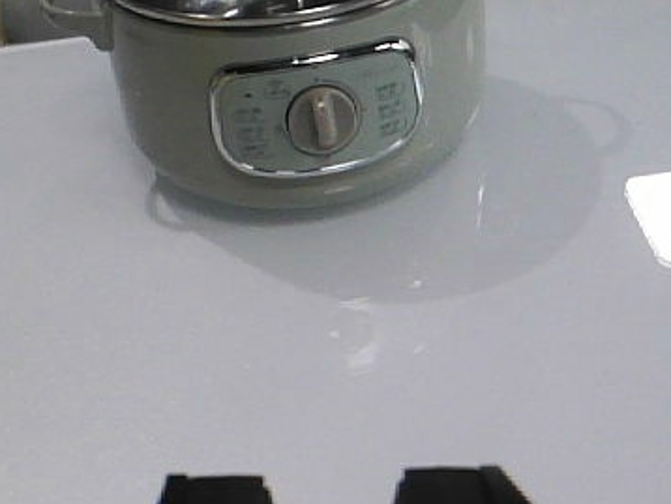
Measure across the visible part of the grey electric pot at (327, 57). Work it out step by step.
Actual size ≈ 24.0 cm
Edge pixels: (85, 34), (482, 34)
Size in the image = 482 − 85 = 397 px
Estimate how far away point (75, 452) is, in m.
0.469
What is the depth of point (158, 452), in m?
0.464
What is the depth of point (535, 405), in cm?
46.1
